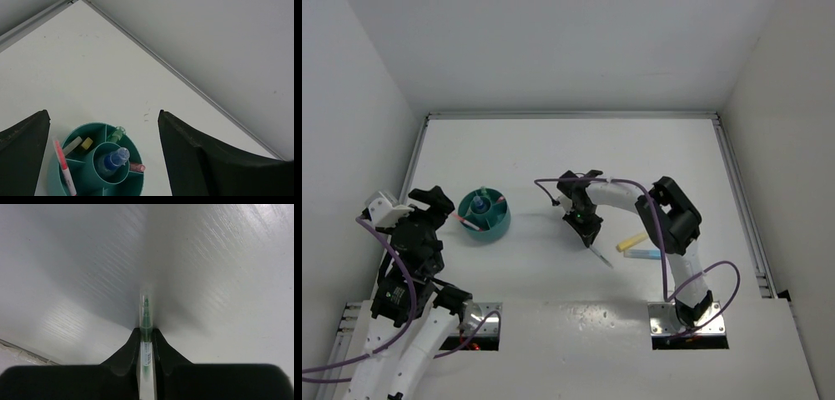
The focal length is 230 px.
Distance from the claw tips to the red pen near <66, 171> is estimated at eight inches.
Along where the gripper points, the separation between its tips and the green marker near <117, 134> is four inches.
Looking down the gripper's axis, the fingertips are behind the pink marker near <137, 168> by two inches.
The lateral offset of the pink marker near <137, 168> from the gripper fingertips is two inches right.
